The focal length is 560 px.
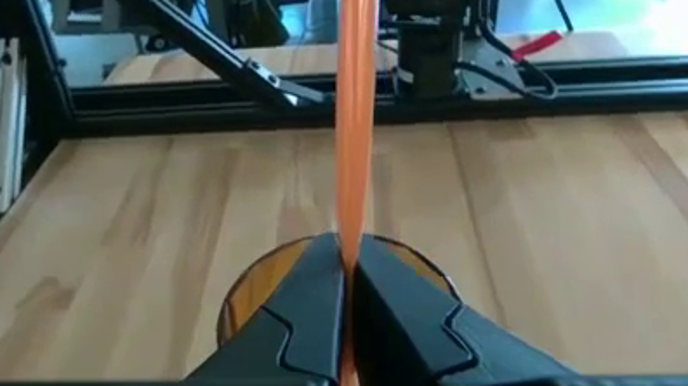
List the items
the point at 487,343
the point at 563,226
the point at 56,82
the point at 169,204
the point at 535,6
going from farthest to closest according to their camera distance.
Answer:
1. the point at 535,6
2. the point at 56,82
3. the point at 169,204
4. the point at 563,226
5. the point at 487,343

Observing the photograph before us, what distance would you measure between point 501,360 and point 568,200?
0.391 meters

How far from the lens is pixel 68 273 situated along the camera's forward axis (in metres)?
0.388

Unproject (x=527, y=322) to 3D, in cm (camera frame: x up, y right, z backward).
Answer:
(-7.5, 10.6, -34.3)

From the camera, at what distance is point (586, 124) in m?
0.505

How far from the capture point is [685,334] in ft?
1.089

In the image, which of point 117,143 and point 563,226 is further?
point 117,143

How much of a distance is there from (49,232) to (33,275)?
0.047m

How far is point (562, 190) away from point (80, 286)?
13.95 inches

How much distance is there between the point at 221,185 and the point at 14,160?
18.2 cm

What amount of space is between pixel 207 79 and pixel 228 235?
0.244 m

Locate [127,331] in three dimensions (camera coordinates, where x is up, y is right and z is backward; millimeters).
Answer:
(-86, -135, -347)

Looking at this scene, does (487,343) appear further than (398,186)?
No

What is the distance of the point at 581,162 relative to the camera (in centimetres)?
46.2

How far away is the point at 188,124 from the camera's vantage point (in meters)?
0.525

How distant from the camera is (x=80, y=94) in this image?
55.0 centimetres

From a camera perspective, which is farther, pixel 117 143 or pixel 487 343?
pixel 117 143

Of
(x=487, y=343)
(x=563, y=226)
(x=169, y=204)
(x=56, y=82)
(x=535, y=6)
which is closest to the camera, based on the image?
(x=487, y=343)

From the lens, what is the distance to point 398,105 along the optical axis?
0.512 m

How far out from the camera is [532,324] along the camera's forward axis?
0.342 meters

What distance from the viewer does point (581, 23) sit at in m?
2.635

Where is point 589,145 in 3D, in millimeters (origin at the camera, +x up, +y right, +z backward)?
(40, 202, -481)

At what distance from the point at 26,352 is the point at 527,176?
1.222ft
